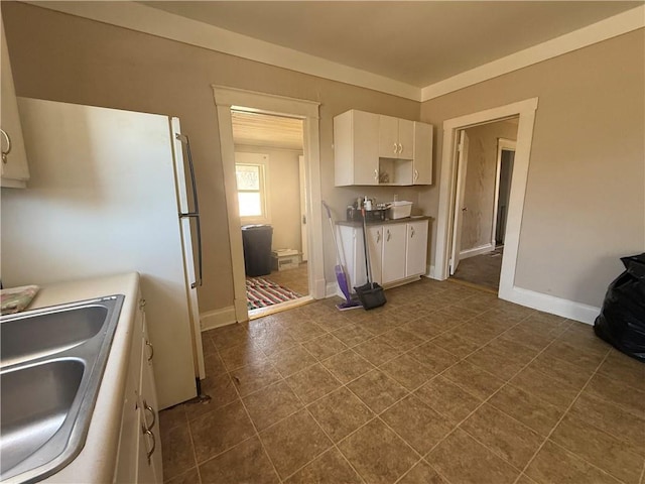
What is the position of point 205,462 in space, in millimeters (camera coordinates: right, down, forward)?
(-574, 1077, 1314)

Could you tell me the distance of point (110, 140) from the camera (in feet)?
4.26

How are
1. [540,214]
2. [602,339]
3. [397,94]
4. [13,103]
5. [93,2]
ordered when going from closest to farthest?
[13,103] → [93,2] → [602,339] → [540,214] → [397,94]

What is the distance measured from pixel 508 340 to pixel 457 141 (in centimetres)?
248

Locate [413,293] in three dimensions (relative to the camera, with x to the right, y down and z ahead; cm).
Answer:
(114, 65, 335)

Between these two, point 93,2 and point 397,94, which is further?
point 397,94

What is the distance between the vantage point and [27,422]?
2.41ft

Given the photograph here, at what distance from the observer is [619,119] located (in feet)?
7.38

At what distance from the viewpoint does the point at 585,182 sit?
2453 millimetres

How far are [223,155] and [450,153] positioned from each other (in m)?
2.81

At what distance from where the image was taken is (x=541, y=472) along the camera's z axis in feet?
4.04

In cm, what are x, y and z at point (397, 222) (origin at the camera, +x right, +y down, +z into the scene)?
(93, -24, 332)

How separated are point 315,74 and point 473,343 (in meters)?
2.98

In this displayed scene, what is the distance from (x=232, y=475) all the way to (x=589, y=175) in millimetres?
3495

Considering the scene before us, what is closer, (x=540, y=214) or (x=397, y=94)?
(x=540, y=214)

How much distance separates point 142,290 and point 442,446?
1.77m

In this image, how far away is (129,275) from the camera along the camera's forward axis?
1357 mm

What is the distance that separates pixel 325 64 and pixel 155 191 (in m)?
2.35

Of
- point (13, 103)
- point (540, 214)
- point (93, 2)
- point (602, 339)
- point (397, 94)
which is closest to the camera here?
point (13, 103)

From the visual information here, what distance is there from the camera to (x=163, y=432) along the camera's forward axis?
1.49 metres

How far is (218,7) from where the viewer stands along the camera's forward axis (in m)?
2.02

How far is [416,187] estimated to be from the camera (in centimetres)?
392

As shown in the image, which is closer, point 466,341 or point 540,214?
point 466,341
